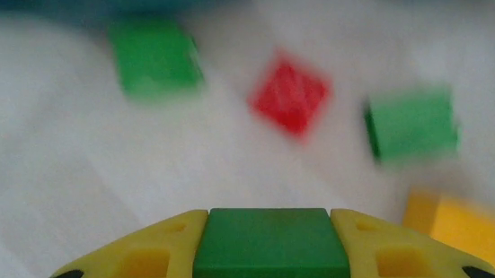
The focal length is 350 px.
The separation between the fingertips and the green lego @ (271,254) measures 3.1 centimetres.
